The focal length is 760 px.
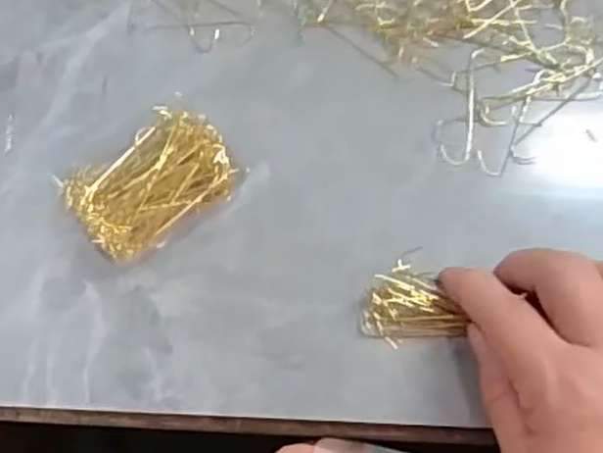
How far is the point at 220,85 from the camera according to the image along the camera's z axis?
0.368 metres

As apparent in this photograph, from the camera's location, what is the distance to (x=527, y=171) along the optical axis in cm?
34.9

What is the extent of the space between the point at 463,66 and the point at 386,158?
0.062m

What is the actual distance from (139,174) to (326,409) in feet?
0.423

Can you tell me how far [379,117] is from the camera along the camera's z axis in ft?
1.188

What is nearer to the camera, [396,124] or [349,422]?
[349,422]

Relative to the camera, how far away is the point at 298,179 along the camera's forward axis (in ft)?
1.152

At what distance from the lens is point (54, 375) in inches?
12.63

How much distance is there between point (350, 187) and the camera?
35.0 centimetres

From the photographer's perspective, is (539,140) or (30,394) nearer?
(30,394)

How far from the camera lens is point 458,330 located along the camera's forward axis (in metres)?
0.319

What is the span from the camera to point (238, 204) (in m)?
0.346

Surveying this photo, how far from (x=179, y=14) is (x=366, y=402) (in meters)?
0.213

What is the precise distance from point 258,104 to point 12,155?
0.121m

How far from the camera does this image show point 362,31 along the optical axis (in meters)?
0.378

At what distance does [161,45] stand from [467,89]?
0.152m

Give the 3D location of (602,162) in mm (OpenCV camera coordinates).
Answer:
(137, -29, 349)

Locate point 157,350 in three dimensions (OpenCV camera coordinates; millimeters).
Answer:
(-62, 53, 324)

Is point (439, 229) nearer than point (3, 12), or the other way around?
point (439, 229)

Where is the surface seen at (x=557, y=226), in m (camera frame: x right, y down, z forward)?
(0.113, 0.000, 0.338)

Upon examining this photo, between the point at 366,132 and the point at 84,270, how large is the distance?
14.5 centimetres
